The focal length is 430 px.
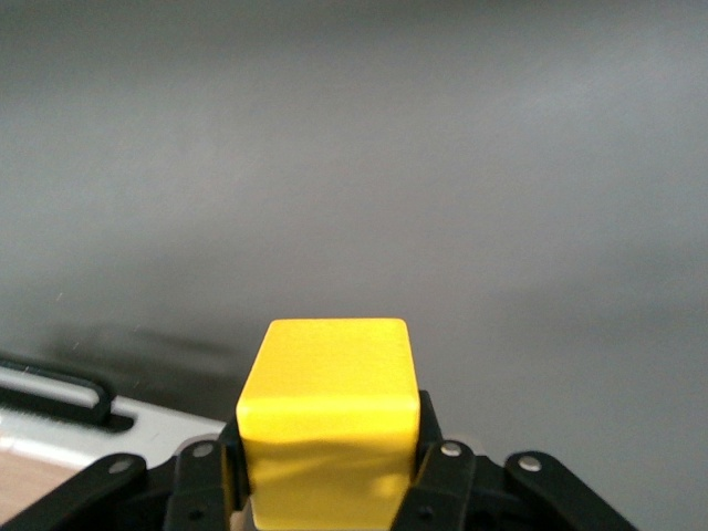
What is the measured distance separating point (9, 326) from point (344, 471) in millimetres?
525

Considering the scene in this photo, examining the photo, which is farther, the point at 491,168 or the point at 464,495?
the point at 491,168

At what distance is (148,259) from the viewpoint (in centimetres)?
45.1

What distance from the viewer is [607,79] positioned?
0.40 m

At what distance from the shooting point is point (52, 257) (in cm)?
45.7

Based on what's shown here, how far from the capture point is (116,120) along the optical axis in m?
0.43

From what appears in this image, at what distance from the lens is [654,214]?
16.27 inches

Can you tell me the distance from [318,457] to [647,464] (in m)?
0.50

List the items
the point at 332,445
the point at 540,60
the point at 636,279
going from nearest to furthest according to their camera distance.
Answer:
1. the point at 332,445
2. the point at 540,60
3. the point at 636,279

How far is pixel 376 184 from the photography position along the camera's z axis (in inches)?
16.71

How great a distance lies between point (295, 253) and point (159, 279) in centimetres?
15.0

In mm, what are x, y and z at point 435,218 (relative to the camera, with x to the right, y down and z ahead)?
(78, -49, 427)

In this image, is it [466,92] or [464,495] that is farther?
[466,92]

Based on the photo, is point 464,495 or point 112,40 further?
point 112,40

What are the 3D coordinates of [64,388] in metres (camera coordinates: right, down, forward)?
(-0.226, 0.094, 0.328)

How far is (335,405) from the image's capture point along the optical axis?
11.2cm

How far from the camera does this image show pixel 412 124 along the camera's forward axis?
1.354 ft

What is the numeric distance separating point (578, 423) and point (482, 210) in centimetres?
25.1

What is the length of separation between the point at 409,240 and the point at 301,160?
0.440 ft

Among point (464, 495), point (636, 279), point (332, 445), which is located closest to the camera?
point (464, 495)

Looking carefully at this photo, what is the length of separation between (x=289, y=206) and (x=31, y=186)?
0.900 ft

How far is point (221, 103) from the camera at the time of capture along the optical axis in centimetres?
42.0

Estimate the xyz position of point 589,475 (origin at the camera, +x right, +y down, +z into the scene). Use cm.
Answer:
(25.4, 22.7, 46.3)
